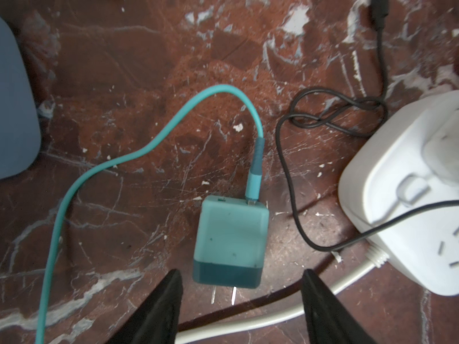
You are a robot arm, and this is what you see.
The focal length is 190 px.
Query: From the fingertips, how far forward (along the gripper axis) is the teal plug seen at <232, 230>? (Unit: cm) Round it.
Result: 2 cm
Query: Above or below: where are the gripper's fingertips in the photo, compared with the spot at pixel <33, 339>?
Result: above
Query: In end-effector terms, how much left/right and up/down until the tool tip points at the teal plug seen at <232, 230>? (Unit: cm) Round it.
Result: left by 0 cm; up by 1 cm
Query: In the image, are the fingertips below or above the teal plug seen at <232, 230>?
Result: below
